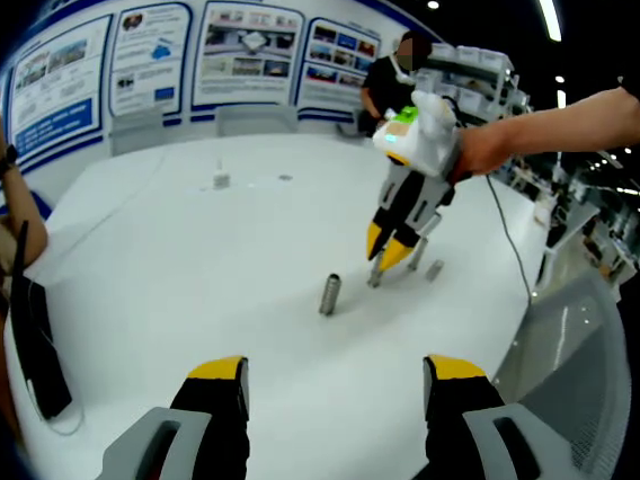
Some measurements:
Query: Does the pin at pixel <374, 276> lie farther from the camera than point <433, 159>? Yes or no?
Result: Yes
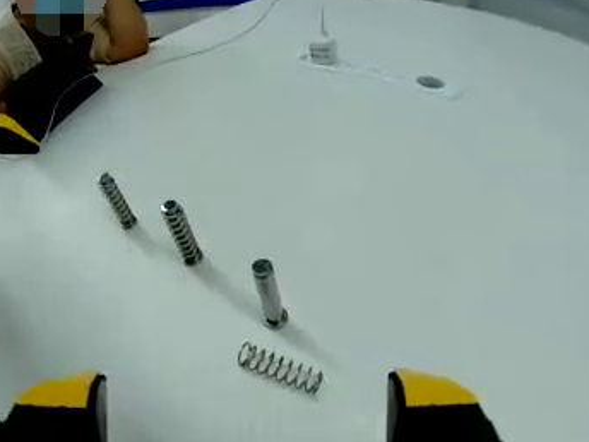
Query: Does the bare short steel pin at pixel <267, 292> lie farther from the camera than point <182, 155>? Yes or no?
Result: No
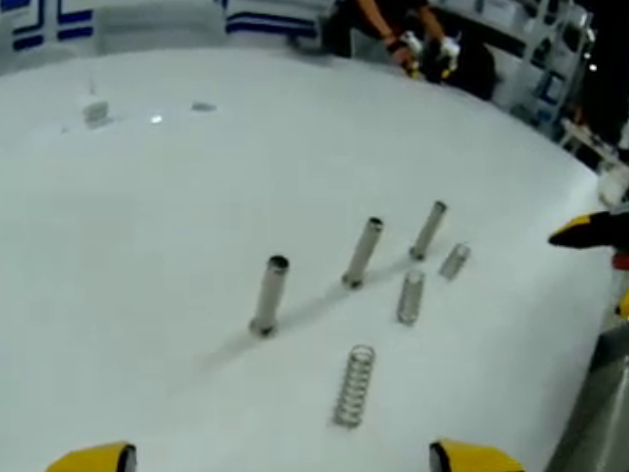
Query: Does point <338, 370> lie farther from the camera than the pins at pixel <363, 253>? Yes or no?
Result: No
